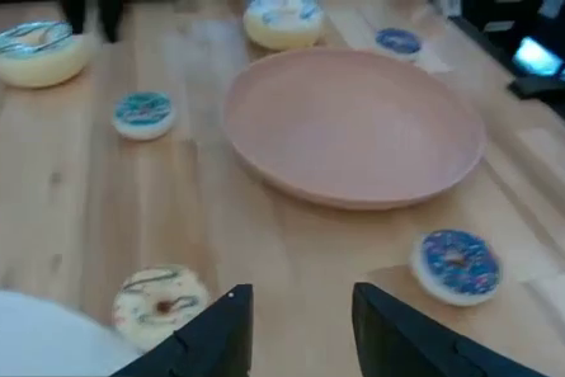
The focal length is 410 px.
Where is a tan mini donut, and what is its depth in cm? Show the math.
Location: (161, 297)
Edge pixels: (118, 330), (194, 273)
Apparent size = sqrt((194 - 118)^2 + (330 - 273)^2) = 95 px
True size ≈ 4.6 cm
Distance from the camera = focal length * true size / apparent size = 410 * 4.6 / 95 = 19.9 cm
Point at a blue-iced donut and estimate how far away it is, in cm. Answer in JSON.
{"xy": [456, 265], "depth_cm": 22.7}
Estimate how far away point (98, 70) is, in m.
0.386
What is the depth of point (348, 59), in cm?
36.9
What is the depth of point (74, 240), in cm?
25.1
